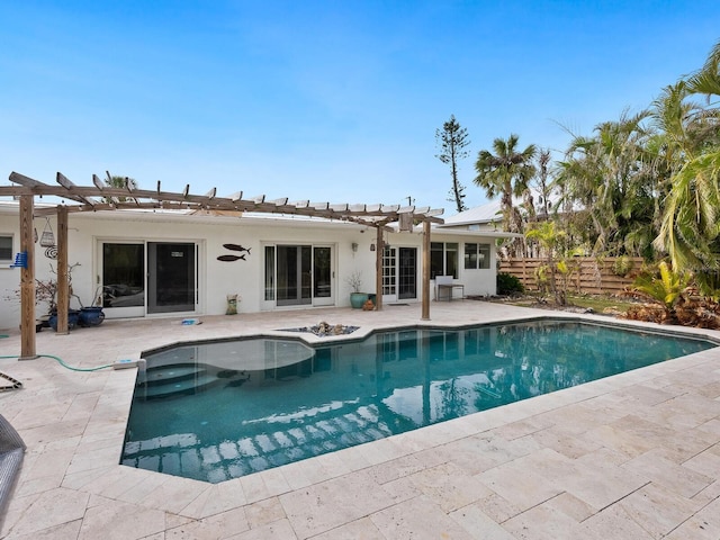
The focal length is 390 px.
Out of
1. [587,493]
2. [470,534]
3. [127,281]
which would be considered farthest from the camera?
[127,281]

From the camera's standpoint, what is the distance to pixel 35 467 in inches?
116

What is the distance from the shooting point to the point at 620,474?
2920 millimetres

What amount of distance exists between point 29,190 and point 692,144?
1253cm

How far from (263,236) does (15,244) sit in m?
5.60

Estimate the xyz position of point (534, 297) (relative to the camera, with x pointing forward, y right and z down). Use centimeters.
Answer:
(1470, 652, 103)

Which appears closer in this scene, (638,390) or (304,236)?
(638,390)

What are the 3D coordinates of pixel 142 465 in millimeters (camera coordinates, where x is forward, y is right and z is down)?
(3428, -1893, 1697)

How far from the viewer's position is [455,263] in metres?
15.2

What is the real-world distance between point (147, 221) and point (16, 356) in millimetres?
4463

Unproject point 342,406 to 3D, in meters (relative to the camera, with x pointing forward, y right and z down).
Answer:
(4.94, -0.22, 1.71)

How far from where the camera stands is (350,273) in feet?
42.1

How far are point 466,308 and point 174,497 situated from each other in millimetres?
10758

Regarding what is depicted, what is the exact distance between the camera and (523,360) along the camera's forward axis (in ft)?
23.5

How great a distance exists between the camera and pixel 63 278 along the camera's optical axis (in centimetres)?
764

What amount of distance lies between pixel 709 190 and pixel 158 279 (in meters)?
11.2

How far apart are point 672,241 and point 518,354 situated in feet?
10.3

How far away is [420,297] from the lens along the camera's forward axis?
1421 cm

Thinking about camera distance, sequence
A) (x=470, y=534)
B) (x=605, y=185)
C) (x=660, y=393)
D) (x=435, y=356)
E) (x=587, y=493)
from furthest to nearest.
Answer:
(x=605, y=185), (x=435, y=356), (x=660, y=393), (x=587, y=493), (x=470, y=534)

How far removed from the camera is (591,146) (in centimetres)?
1505

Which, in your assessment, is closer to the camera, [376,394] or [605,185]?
[376,394]

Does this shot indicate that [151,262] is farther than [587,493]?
Yes

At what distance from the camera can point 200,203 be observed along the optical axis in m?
7.24
